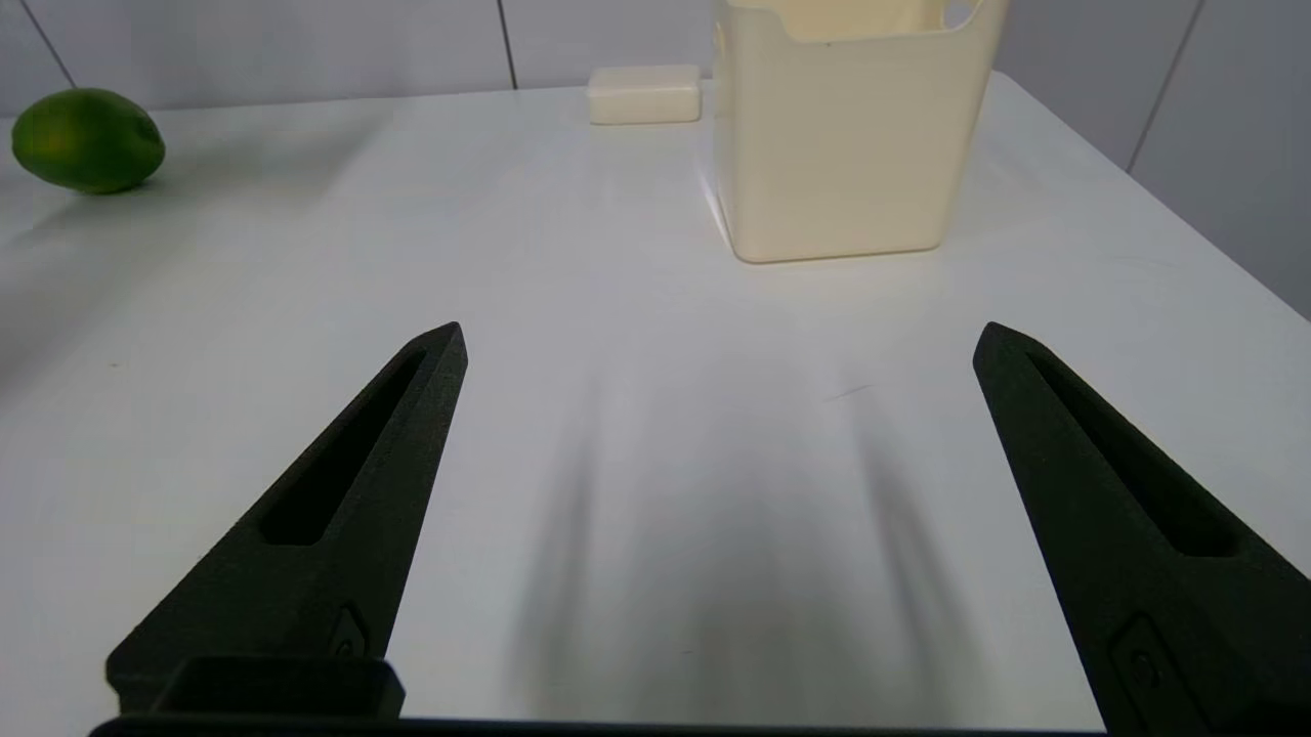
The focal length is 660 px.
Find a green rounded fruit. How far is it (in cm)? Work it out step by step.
Position in the image: (87, 138)
Edges: (88, 88), (88, 193)
Apparent size = 193 - 88 = 105 px
Real size ≈ 6.6 cm
Distance = focal length × real size / apparent size = 660 × 6.6 / 105 = 41.5 cm
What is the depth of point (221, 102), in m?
0.596
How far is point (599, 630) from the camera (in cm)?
21.0
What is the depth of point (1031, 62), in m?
0.612
